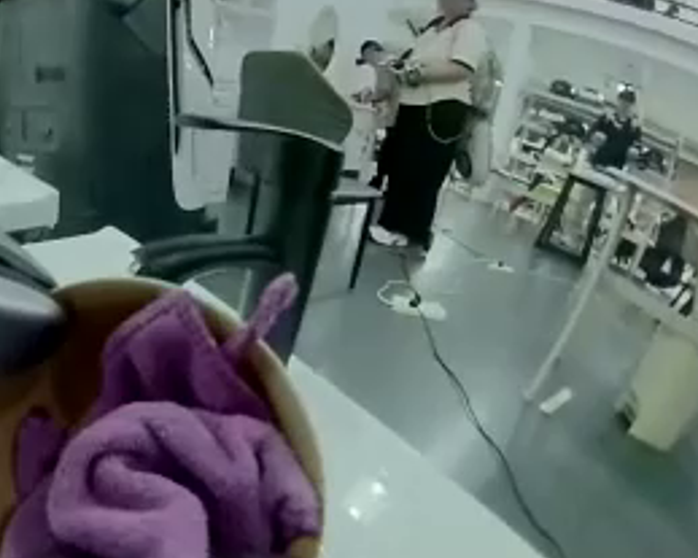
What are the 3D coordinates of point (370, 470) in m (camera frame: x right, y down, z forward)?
(0.020, 0.117, 0.249)

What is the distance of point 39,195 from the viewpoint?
19.45 inches

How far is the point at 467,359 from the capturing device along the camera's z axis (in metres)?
1.44

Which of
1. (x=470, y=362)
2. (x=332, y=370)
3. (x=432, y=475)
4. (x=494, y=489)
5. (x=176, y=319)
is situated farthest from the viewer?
(x=470, y=362)

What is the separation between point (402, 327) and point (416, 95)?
117.5cm

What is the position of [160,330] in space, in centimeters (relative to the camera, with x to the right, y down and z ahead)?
(-4.4, 1.2, 9.0)

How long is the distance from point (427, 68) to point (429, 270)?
0.92m

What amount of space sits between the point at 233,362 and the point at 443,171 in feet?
7.37

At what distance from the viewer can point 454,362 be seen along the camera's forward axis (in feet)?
4.57

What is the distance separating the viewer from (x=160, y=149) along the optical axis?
111.5cm

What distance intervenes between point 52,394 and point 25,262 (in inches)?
1.65

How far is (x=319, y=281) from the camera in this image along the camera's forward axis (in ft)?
5.43

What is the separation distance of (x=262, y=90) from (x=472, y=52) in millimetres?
1160

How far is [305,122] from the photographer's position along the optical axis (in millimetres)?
1174

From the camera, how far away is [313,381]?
0.30 metres

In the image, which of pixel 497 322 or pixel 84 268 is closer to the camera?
pixel 84 268

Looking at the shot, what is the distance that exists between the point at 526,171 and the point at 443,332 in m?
3.49

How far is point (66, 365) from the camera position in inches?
3.77

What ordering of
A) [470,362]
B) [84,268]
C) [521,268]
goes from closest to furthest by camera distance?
[84,268]
[470,362]
[521,268]

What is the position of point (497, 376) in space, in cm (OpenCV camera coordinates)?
(49.6, 29.9, 140.3)

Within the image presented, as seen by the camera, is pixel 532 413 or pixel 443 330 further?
pixel 443 330

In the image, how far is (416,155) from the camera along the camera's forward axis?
7.053 feet

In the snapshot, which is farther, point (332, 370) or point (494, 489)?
point (332, 370)
